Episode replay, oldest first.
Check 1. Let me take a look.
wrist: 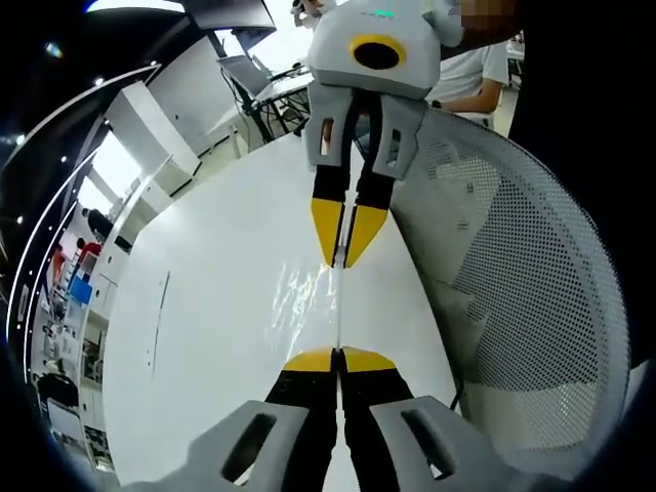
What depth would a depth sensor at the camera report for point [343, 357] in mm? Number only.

100

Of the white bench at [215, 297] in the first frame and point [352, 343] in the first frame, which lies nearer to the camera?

point [352, 343] in the first frame

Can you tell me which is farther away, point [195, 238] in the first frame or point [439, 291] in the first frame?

point [195, 238] in the first frame

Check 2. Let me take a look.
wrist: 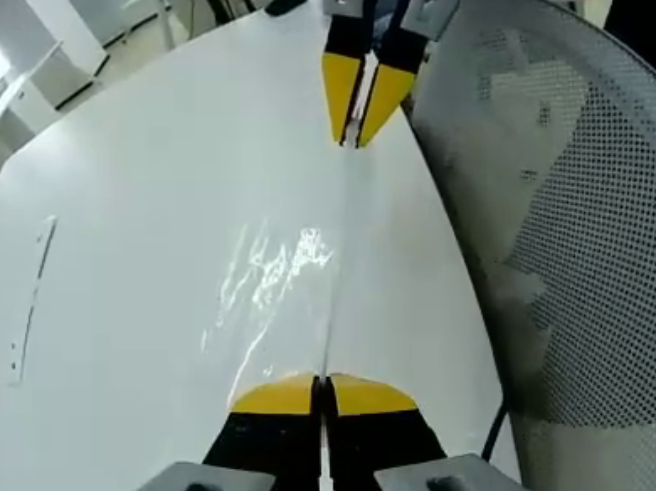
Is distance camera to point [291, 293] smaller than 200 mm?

no

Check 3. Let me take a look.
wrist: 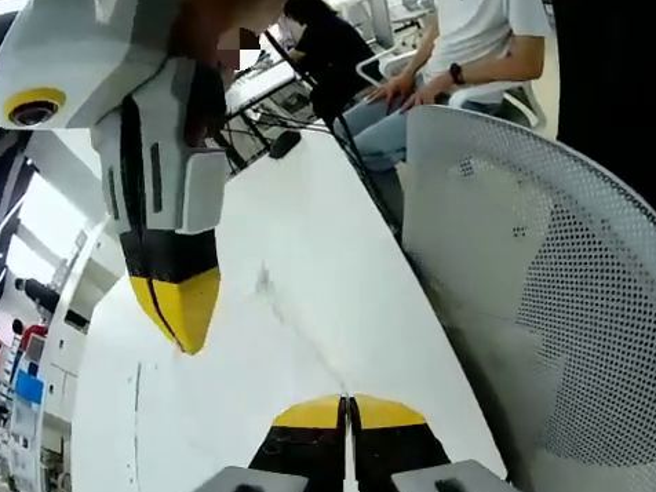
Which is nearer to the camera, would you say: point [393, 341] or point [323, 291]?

point [393, 341]

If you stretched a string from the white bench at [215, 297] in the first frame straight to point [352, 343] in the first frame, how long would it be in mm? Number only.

275

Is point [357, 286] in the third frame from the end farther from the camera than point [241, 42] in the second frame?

no

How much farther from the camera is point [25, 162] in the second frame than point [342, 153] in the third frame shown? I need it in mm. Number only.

186

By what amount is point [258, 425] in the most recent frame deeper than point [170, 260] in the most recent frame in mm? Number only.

190

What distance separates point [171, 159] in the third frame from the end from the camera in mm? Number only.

2780

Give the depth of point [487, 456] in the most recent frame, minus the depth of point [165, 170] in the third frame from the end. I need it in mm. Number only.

-2701

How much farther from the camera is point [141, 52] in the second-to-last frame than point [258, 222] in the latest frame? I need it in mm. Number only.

2422

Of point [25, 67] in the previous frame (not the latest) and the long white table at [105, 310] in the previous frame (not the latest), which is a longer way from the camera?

point [25, 67] in the previous frame (not the latest)

